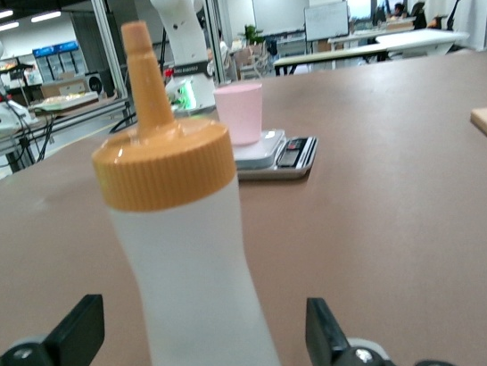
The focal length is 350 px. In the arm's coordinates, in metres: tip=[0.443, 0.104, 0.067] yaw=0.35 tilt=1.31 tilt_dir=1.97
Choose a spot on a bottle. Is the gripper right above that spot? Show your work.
Bottle: pixel (197, 275)
Spot straight below the gripper: (207, 304)
Gap right in the image ≈ 0.005 m, ignoring height (the point only appears left of the landing spot because of the viewpoint)
Gap up in the image ≈ -0.027 m, ignoring height (the point only appears above the landing spot because of the viewpoint)
Image right, in the arm's axes = (cos(yaw), sin(yaw)) = (cos(0.35), sin(0.35)) = (0.939, 0.343)
Image up, in the arm's axes = (-sin(yaw), cos(yaw)) = (-0.343, 0.939)
Move = gap right × image right + gap up × image up = 0.005 × (0.939, 0.343) + (-0.027) × (-0.343, 0.939) = (0.014, -0.024) m
Goal = tip + move = (0.443, 0.104) + (0.014, -0.024) = (0.457, 0.080) m
Length of the move = √(0.014² + (-0.024)²) = 0.028 m
Lined up (within 0.02 m)? 0.028 ≥ 0.02, so no
